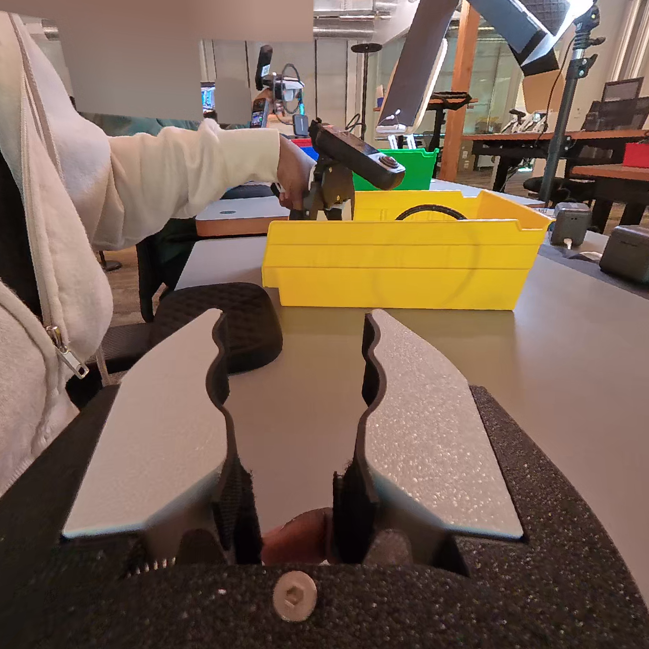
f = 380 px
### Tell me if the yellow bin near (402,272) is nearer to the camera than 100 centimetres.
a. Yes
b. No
a.

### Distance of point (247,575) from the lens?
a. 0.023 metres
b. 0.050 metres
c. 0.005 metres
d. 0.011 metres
b.

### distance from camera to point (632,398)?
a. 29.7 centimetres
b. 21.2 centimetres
a.

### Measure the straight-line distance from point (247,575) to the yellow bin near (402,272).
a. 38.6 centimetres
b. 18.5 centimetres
a.

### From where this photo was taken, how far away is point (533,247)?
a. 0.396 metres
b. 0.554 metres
a.

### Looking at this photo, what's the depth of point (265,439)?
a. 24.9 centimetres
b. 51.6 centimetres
a.

